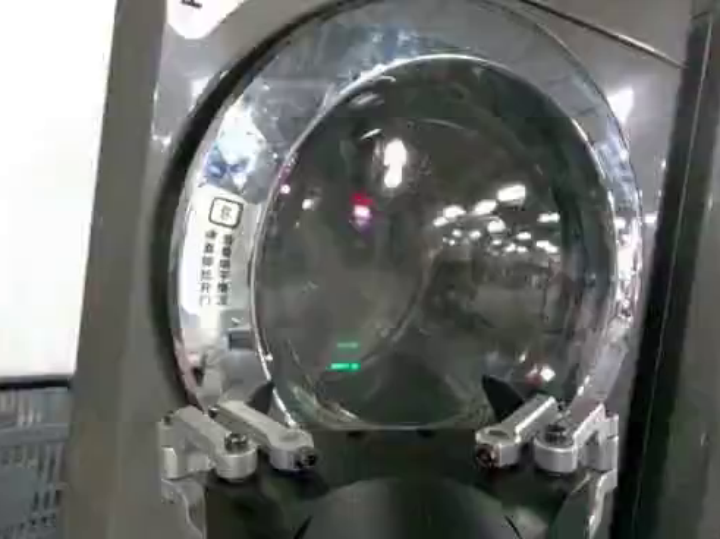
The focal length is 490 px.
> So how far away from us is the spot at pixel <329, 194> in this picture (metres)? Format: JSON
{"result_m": 0.450}
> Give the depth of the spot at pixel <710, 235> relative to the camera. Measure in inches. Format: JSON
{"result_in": 24.7}
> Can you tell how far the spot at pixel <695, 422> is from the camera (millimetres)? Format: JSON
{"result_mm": 643}
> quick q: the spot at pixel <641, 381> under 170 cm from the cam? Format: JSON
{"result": true}
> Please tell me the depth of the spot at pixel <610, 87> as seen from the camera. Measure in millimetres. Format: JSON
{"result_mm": 604}
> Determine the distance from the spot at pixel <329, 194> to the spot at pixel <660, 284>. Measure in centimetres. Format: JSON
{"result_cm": 50.0}
